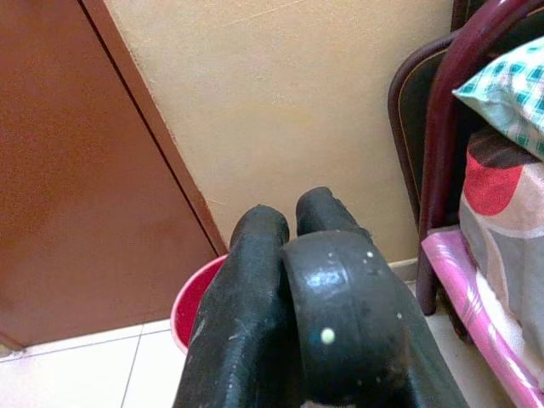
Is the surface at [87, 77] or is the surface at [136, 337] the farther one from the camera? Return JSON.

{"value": "surface at [136, 337]"}

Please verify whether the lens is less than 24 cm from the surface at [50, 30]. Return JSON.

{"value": false}

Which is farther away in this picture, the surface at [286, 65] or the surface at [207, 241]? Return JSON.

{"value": "surface at [207, 241]"}

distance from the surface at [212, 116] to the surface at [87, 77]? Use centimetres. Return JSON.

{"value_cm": 21.0}

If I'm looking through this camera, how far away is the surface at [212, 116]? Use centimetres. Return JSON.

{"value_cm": 62.1}

